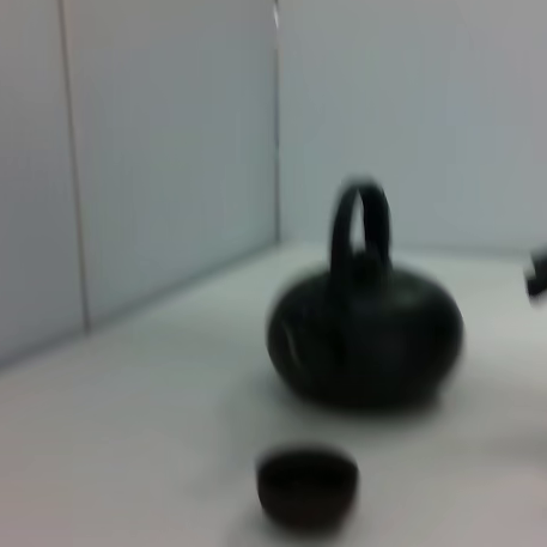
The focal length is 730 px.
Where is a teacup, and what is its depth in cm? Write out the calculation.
Pixel: (309, 488)
Opposite edges: (257, 490), (356, 490)
Span in pixels = 356 − 257 = 99 px
True span ≈ 4.8 cm
Depth = focal length × true span / span in pixels = 730 × 4.8 / 99 = 35.4 cm
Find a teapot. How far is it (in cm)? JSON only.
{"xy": [366, 338], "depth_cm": 45.9}
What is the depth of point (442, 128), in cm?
88.8
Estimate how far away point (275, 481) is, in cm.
38.0
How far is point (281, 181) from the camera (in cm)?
100.4
